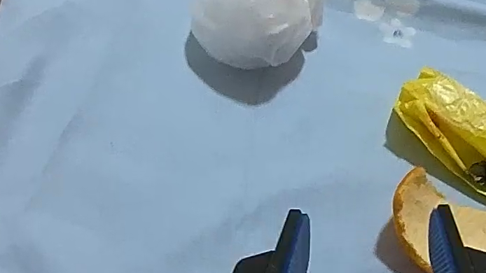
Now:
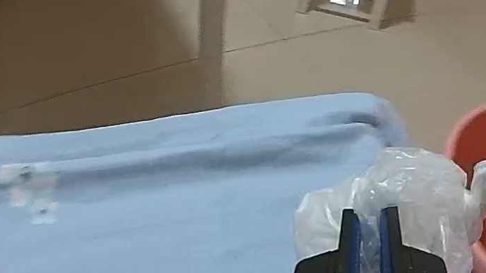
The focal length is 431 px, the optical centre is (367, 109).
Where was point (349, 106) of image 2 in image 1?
out of view
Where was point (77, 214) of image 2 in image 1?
[436, 46]
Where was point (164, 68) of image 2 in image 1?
out of view
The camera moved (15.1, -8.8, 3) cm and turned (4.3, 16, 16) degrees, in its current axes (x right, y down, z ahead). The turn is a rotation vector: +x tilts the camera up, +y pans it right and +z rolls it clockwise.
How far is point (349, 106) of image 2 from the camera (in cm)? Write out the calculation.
Same point in image 1: out of view, so can't triangulate
Depth by eye ≈ 35.2 cm
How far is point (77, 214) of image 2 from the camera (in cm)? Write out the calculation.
Same point in image 1: (436, 46)
Lens distortion: too large to triangulate
Depth by eye ≈ 22.9 cm
